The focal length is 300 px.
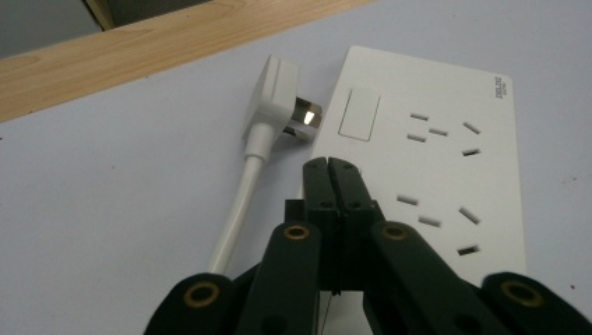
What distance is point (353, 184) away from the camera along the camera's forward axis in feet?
0.283

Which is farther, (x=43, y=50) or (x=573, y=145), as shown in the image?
(x=43, y=50)

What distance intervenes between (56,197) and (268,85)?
11.7cm

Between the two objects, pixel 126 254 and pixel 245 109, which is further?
pixel 245 109

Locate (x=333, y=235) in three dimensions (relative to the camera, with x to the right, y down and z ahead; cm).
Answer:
(0.9, 1.7, 7.6)

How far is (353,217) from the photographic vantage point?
74mm

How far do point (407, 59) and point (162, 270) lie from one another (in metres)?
0.156

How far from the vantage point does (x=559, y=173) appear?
15.1 cm

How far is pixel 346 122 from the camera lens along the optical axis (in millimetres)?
137

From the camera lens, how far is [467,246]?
10.8 cm

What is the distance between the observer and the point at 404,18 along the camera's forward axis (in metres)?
0.218

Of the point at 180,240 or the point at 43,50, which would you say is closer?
the point at 180,240

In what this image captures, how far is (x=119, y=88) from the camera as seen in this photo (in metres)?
0.184

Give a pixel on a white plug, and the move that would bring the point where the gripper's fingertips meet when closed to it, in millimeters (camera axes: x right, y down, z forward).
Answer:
(279, 105), offset (-17, -35, 20)

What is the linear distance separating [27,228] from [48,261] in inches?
0.87

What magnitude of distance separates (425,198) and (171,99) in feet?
0.487

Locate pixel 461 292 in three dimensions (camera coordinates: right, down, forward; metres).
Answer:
(0.028, 0.021, 0.052)

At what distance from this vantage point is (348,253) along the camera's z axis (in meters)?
0.075
